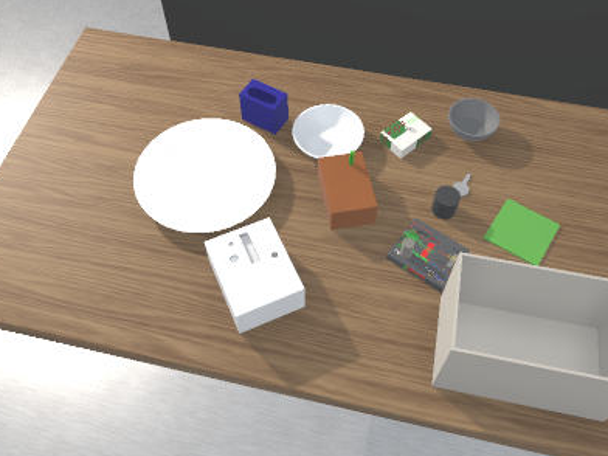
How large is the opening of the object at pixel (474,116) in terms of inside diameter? 7.8 centimeters
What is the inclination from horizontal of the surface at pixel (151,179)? 25 degrees
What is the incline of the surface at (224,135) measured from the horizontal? 24 degrees
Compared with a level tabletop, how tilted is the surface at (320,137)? 1 degree
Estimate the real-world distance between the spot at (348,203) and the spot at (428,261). 14.1 centimeters
